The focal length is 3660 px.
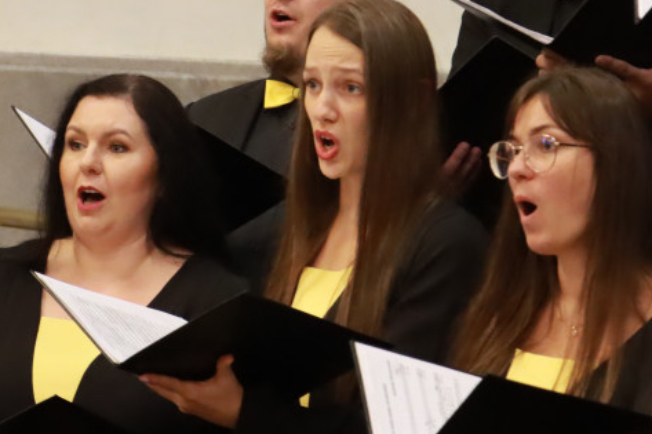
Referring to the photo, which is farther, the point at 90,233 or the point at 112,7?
the point at 112,7

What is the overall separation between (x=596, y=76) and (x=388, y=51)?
27.0 inches

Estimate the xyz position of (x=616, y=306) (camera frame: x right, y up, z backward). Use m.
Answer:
(0.42, -0.13, -5.31)

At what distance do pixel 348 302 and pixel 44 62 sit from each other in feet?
12.1

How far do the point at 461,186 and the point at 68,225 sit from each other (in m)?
0.85

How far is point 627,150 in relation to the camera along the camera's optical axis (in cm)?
545

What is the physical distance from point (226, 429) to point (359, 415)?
50cm

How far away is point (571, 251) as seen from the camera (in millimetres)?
5492

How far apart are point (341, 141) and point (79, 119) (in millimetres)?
750

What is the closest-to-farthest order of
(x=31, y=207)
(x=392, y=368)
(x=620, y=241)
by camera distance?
(x=392, y=368) < (x=620, y=241) < (x=31, y=207)

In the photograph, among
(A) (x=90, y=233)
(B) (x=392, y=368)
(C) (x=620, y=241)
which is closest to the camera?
(B) (x=392, y=368)

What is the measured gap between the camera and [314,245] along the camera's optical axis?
20.7ft

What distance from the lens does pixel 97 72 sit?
952cm

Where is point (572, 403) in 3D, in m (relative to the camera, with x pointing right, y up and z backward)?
(0.29, -0.22, -4.27)

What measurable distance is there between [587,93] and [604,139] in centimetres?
9

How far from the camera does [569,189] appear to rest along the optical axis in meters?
5.44

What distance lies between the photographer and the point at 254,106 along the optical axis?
778cm

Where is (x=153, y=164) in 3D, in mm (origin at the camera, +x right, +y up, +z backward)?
(-315, 96, -6700)

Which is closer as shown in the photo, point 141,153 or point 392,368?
point 392,368

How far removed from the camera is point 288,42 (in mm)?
7594

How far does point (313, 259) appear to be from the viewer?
6.29 meters

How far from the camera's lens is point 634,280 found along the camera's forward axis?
17.6 ft

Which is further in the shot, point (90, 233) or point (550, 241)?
point (90, 233)
